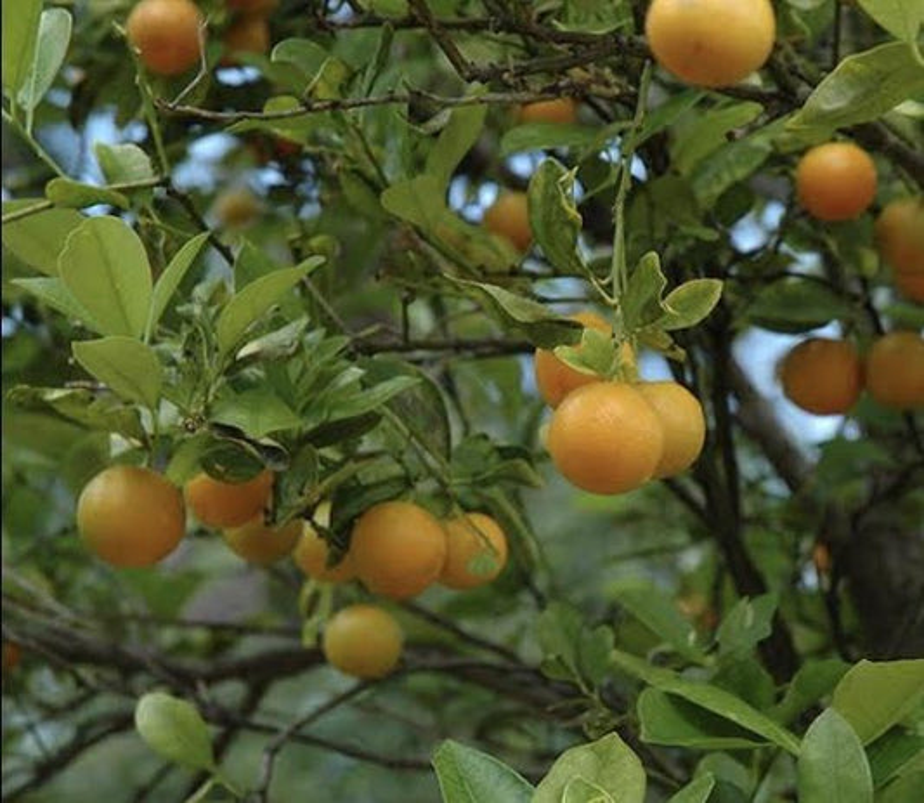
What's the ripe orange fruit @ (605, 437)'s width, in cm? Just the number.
3.9
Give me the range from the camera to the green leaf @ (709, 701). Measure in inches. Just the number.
37.6
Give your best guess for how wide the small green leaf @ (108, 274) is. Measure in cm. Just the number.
3.0
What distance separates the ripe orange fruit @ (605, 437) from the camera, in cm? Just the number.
90.5
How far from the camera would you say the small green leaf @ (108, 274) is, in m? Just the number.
0.982
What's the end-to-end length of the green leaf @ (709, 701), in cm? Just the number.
7.2
